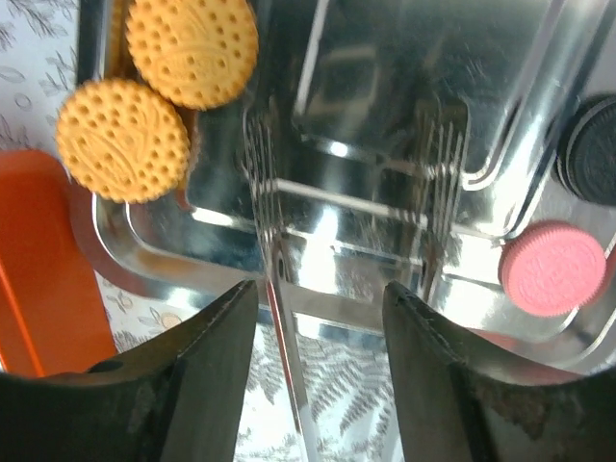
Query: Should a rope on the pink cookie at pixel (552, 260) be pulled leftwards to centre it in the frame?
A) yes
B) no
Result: A
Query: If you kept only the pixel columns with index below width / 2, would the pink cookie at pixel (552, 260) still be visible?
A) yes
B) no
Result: B
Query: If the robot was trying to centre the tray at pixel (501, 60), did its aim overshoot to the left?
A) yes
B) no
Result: A
